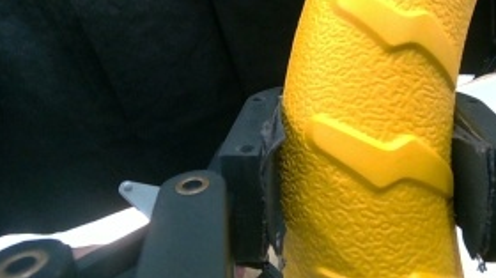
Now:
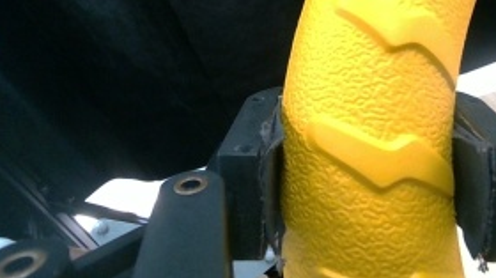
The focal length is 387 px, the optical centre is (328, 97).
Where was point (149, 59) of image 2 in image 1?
[65, 101]
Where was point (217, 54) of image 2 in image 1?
[138, 96]
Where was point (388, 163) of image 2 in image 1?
moved
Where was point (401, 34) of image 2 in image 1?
moved
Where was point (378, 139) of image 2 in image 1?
moved
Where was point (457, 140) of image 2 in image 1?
on the gripper
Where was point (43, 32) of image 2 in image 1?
out of view
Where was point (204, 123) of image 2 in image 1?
[120, 166]
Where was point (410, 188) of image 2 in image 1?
moved
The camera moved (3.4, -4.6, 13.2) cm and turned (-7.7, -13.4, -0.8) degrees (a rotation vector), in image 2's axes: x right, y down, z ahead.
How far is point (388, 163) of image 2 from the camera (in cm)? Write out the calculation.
Same point in image 1: it moved, so can't triangulate
Depth ≈ 7.5 cm
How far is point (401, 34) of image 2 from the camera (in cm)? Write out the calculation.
Same point in image 1: it moved, so can't triangulate
Depth ≈ 7.4 cm
